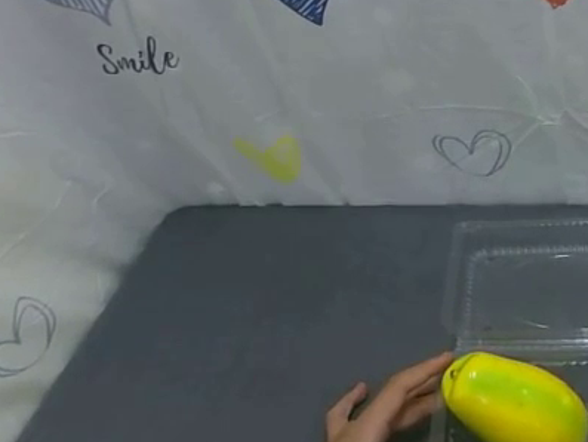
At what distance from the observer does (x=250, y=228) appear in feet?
2.70

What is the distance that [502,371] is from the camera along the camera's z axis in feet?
1.62

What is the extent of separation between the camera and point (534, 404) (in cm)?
48.1

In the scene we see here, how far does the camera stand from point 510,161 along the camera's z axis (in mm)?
690

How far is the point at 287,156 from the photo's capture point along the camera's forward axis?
0.76 m

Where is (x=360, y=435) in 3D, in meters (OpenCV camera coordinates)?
(0.050, 0.161, 0.522)

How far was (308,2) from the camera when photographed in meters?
0.57

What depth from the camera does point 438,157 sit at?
27.89 inches

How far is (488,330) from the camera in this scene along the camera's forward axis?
1.991 ft

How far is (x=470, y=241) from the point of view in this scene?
2.301ft

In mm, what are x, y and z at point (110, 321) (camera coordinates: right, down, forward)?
(-169, 101, 766)
